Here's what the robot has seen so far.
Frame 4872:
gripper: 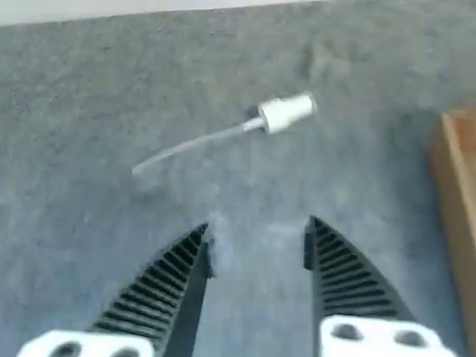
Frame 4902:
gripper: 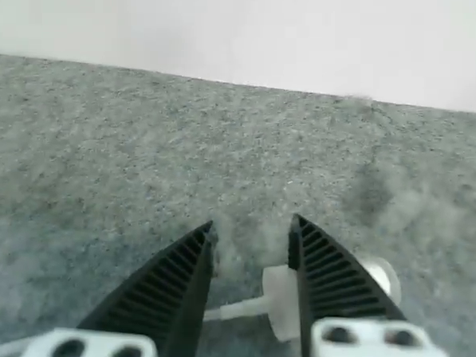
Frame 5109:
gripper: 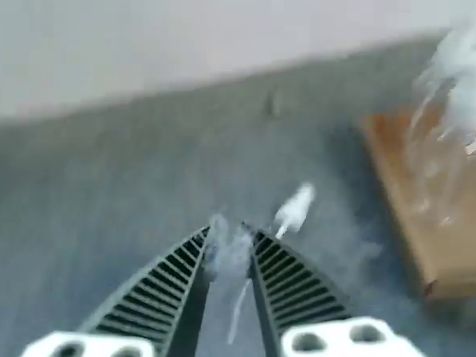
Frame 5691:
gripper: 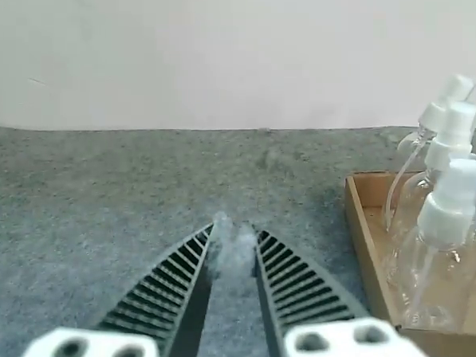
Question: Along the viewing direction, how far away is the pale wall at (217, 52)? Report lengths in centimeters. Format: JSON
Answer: {"value_cm": 43.7}

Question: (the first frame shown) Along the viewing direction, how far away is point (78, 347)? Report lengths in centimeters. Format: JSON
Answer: {"value_cm": 7.5}

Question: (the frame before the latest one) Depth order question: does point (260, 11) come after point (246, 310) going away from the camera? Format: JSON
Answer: {"value": true}

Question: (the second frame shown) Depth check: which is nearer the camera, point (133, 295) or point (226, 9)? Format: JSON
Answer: {"value": "point (133, 295)"}

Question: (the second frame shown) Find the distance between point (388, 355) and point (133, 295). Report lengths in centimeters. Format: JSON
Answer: {"value_cm": 6.2}

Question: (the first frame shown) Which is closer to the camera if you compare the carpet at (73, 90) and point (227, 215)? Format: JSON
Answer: {"value": "point (227, 215)"}

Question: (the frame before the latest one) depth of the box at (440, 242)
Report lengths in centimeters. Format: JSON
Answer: {"value_cm": 27.5}

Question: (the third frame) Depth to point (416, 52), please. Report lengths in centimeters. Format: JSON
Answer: {"value_cm": 39.5}

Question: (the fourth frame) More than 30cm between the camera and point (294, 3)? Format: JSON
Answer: {"value": true}

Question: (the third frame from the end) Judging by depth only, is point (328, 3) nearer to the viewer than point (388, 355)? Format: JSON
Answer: {"value": false}

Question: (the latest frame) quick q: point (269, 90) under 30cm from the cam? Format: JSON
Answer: {"value": false}

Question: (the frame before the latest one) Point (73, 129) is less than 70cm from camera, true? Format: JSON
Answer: {"value": true}

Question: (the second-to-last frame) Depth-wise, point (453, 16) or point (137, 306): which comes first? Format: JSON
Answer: {"value": "point (137, 306)"}

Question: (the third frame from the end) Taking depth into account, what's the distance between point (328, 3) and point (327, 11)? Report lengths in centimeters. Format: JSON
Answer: {"value_cm": 0.5}

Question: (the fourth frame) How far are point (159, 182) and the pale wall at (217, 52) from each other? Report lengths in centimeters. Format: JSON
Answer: {"value_cm": 17.3}

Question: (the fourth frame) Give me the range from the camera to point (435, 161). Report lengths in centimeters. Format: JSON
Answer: {"value_cm": 22.7}

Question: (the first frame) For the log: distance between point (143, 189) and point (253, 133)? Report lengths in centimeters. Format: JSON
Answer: {"value_cm": 9.5}

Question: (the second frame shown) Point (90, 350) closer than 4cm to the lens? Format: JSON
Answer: {"value": false}

